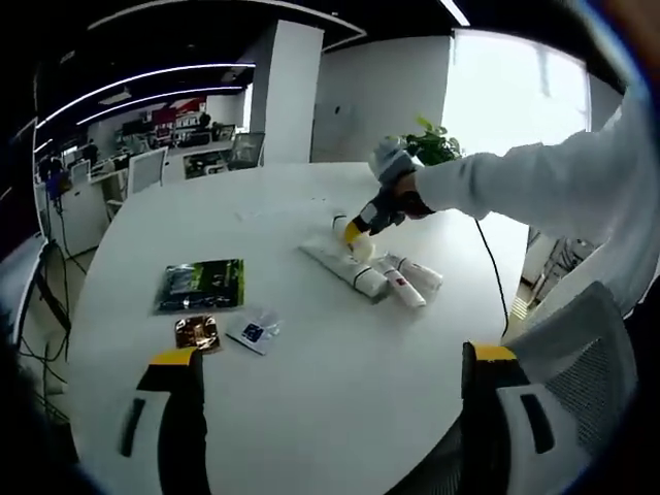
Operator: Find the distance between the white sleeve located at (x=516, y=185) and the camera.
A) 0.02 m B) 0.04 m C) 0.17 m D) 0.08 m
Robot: C
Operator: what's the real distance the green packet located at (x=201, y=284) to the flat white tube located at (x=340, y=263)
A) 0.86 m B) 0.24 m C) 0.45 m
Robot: B
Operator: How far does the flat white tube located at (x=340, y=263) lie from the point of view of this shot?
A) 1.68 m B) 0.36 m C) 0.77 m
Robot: B
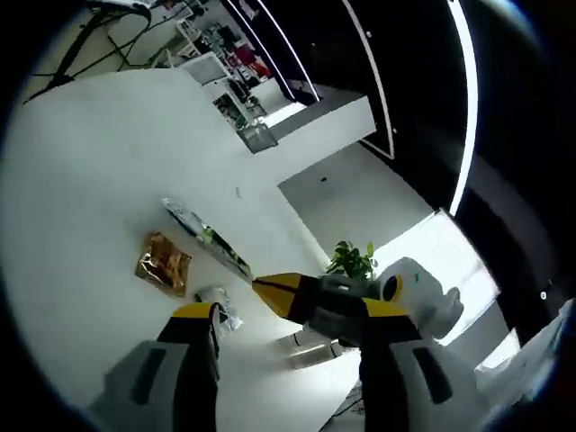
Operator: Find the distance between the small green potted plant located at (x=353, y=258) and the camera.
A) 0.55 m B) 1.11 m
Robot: B
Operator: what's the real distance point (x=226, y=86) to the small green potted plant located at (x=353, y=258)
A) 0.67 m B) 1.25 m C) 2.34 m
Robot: C
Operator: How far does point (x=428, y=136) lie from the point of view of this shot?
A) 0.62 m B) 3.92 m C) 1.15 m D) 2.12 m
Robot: D
